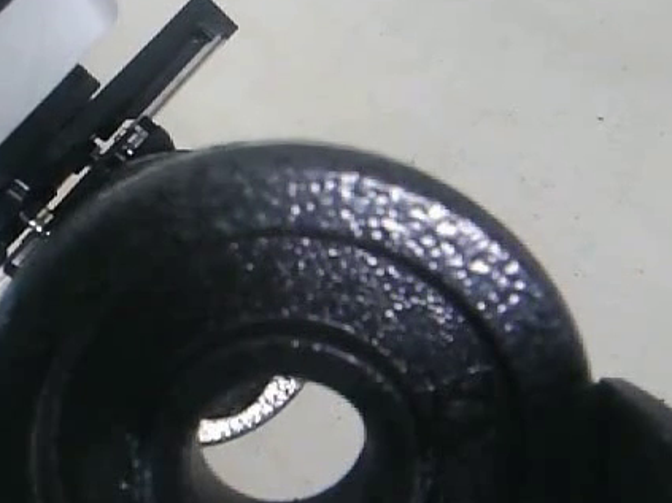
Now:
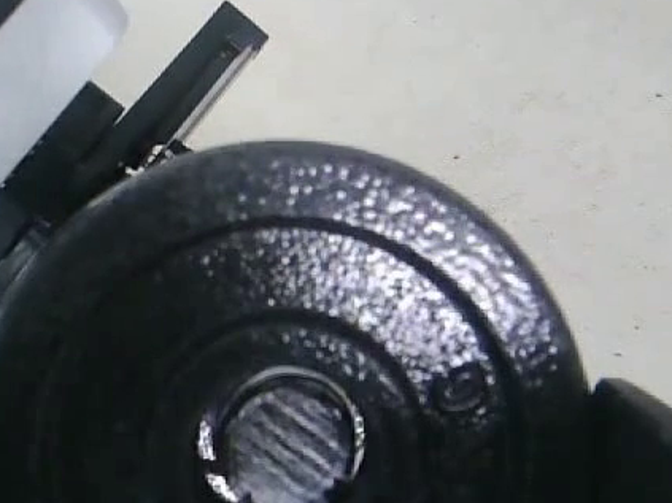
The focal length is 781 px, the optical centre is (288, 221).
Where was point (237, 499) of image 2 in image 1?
moved
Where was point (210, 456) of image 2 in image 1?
moved
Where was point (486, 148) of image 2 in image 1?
[441, 156]
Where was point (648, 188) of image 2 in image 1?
[585, 203]
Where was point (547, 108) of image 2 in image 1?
[499, 123]
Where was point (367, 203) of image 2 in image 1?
moved
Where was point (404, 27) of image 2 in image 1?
[373, 37]
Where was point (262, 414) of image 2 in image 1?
moved
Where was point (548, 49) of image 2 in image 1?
[505, 69]
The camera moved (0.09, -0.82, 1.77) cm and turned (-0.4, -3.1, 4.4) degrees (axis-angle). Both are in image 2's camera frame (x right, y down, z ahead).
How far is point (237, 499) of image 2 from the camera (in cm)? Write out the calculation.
Same point in image 1: it moved, so can't triangulate
Estimated depth ≈ 8.2 cm
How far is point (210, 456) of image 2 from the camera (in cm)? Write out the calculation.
Same point in image 1: it moved, so can't triangulate
Estimated depth ≈ 9.6 cm
